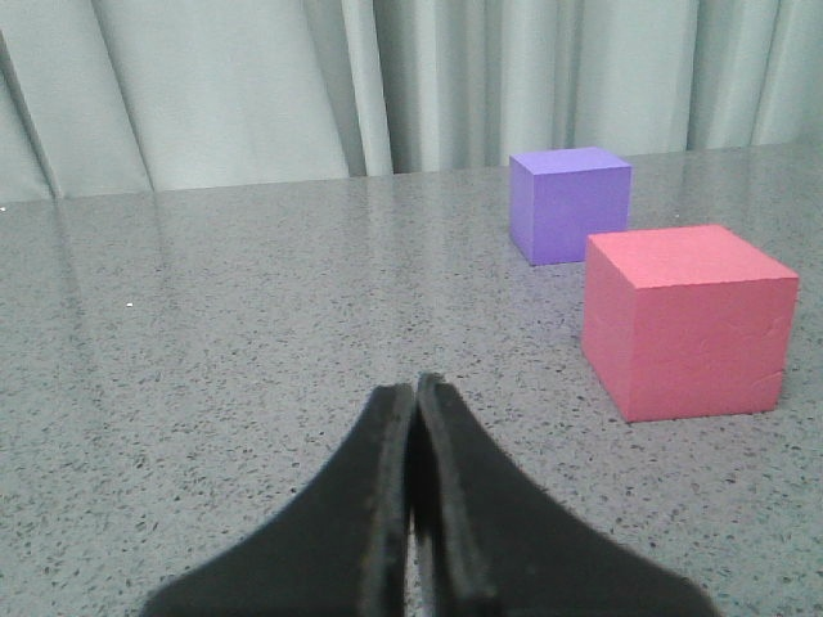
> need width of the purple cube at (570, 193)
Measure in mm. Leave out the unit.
79
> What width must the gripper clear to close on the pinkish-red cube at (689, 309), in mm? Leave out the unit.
82
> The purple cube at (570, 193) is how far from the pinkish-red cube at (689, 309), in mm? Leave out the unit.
166
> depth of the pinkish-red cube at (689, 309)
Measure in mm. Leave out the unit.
231
